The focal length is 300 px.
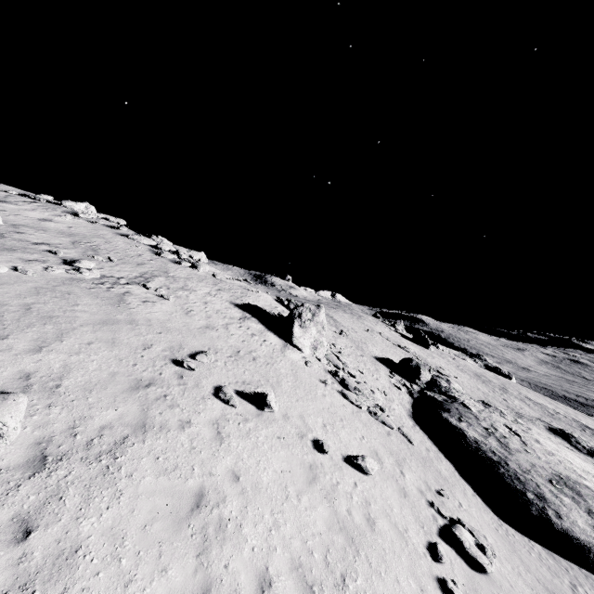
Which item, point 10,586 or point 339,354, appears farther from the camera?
point 339,354

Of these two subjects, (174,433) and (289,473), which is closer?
(174,433)

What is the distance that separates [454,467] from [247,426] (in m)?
12.3

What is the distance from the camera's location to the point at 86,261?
53.3 feet

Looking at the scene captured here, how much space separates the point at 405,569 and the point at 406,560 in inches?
14.3

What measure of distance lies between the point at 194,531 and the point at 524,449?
20.5 meters

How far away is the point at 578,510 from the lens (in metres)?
13.9

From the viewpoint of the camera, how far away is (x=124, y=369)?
962 cm

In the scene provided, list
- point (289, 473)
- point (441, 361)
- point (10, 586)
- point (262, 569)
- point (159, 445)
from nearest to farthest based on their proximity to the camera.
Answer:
1. point (10, 586)
2. point (262, 569)
3. point (159, 445)
4. point (289, 473)
5. point (441, 361)

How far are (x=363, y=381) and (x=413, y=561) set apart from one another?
493 inches

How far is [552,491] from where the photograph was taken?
578 inches

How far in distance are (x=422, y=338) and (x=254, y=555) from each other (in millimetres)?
59422

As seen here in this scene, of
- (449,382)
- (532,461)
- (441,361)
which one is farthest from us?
(441,361)

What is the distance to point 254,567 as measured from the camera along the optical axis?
229 inches

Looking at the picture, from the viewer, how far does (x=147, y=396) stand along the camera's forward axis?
8891mm

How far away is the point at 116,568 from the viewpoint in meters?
4.84

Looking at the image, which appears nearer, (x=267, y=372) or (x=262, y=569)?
(x=262, y=569)

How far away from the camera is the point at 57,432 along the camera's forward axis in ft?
21.7

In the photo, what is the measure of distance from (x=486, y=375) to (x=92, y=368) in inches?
2511

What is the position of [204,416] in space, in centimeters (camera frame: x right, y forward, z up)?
(-288, 927, -372)

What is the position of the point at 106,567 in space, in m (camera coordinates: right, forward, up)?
(-3.08, 4.79, -4.37)

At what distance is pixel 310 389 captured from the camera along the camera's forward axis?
14.8 m

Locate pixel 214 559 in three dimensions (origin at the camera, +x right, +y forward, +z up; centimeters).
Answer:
(-156, 562, -497)
